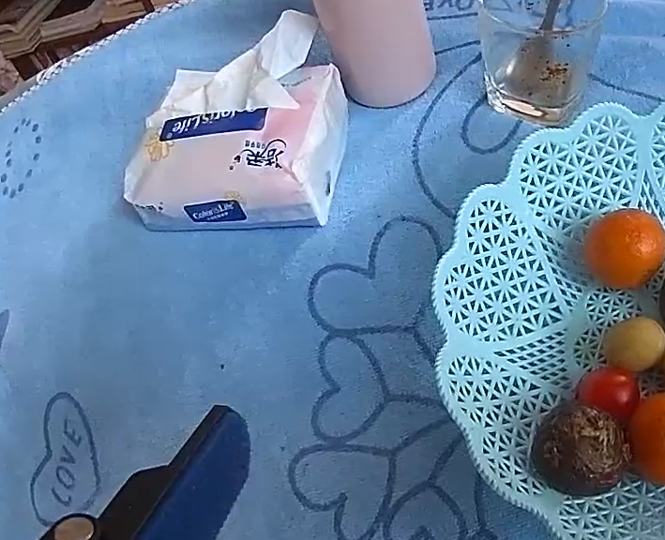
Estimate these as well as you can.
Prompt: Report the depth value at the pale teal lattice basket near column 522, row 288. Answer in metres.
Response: Approximately 0.261 metres.

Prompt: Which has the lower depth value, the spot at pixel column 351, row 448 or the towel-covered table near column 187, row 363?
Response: The spot at pixel column 351, row 448 sits closer.

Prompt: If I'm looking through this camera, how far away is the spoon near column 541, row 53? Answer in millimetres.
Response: I'd say 275 millimetres.

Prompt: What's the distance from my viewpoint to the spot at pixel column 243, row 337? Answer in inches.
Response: Roughly 12.2 inches from the viewpoint.

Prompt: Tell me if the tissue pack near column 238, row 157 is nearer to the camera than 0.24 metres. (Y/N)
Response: N

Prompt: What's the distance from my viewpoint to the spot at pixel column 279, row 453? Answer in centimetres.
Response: Roughly 27.3 centimetres.

